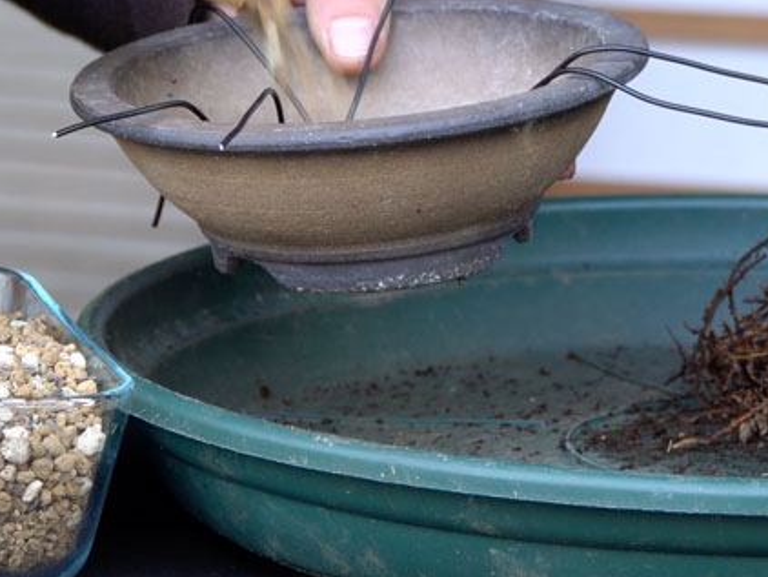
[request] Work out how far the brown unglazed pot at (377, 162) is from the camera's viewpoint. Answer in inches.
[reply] 38.0in
